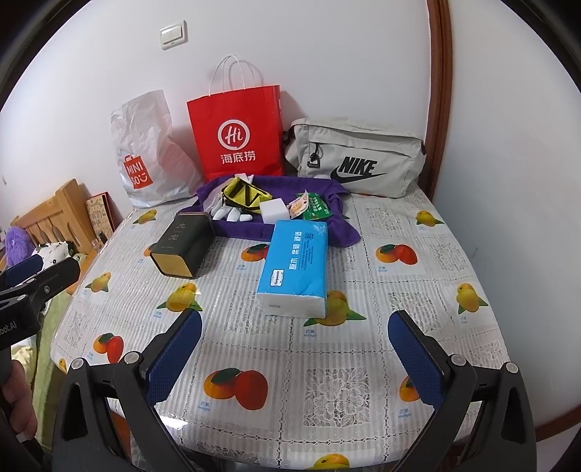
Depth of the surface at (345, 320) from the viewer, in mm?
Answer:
299 millimeters
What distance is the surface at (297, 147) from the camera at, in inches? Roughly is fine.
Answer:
21 inches
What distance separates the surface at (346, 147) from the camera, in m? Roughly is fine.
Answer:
0.49 meters
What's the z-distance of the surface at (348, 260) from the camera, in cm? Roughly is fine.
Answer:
39 centimeters
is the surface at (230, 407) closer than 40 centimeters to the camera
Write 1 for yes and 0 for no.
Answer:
1
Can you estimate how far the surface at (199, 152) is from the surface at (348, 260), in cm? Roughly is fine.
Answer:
49 centimeters
